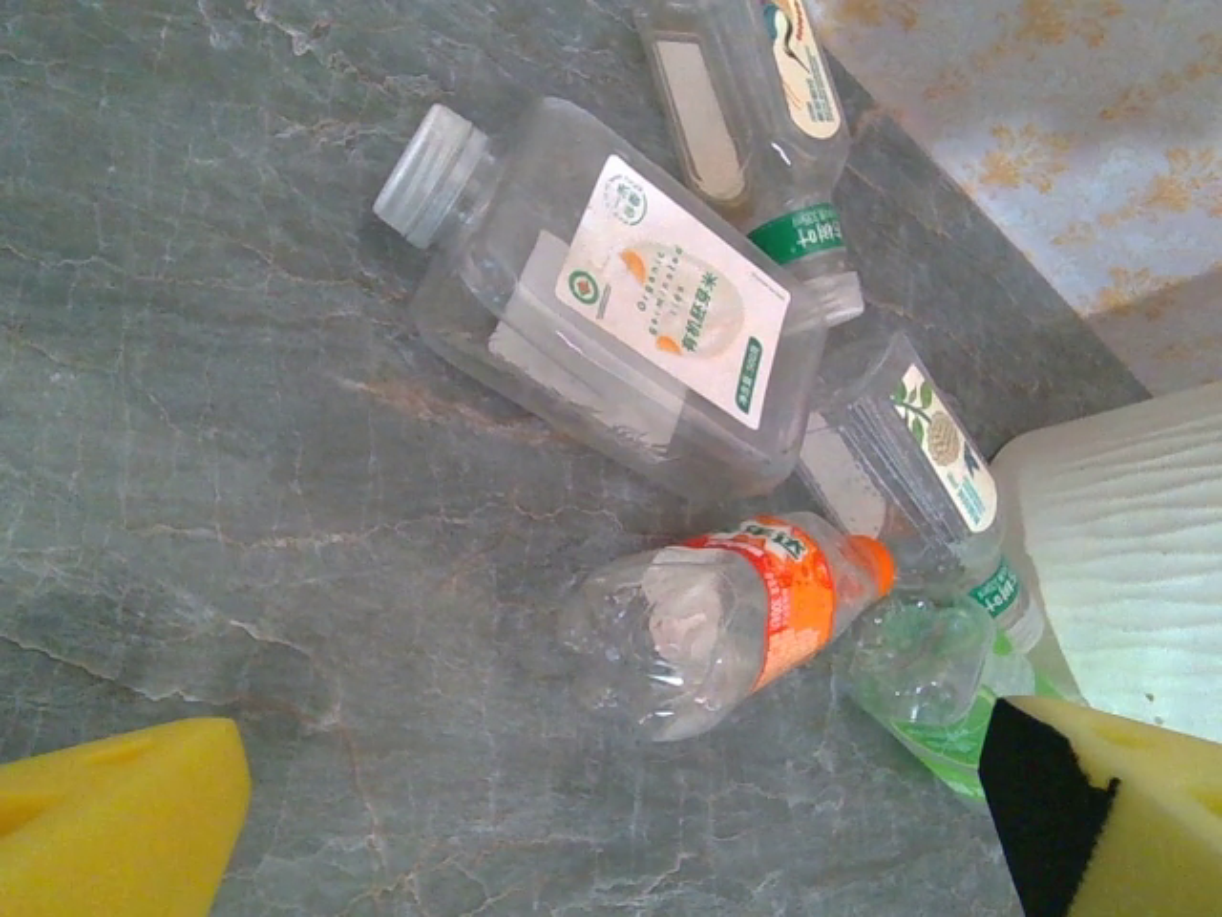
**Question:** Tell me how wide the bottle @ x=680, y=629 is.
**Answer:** 5.2 cm

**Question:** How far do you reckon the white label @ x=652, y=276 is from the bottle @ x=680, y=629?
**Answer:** 11.4 cm

